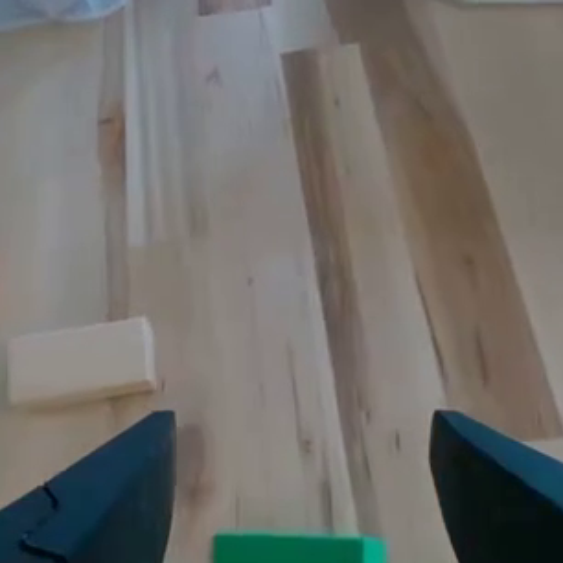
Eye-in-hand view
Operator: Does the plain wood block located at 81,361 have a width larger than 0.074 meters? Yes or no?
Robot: no
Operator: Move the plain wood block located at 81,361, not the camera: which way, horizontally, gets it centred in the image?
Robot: right
